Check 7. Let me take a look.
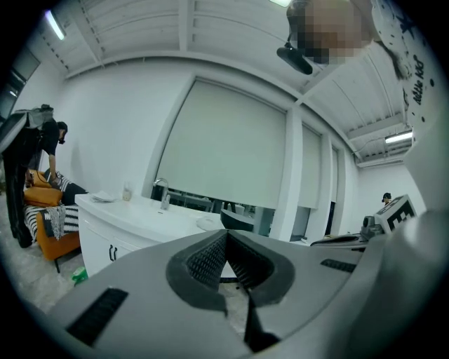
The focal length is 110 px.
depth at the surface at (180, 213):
795 mm.
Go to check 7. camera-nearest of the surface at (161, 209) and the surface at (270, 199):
The surface at (161, 209).
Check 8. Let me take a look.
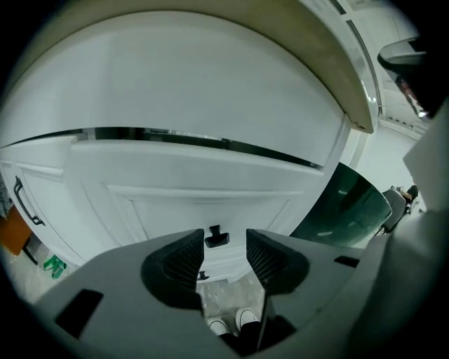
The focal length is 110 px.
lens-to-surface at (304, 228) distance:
568 mm.
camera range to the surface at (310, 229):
552 mm.
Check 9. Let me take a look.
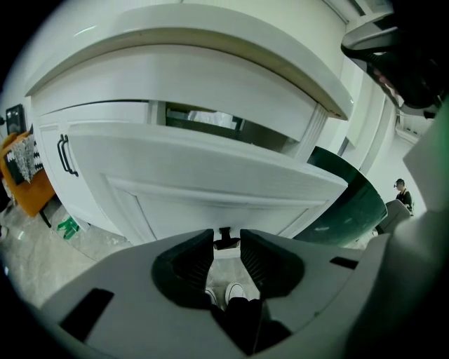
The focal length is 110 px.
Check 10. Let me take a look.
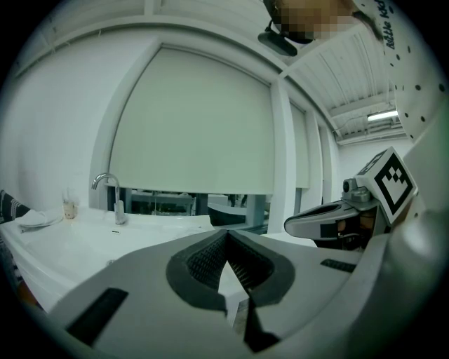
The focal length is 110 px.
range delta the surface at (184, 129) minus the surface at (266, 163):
-301 mm.
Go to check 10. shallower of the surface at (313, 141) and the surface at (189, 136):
The surface at (189, 136).
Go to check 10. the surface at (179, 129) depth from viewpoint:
725 mm.
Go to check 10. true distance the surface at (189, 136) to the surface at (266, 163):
774 mm.
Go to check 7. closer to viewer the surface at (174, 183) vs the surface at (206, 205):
The surface at (174, 183).
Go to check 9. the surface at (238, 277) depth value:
398 mm.
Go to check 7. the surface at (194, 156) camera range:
1093 mm.
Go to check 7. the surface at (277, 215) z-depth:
1227 mm.
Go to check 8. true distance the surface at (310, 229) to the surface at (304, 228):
49 mm.
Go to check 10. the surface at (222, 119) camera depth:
848 mm.
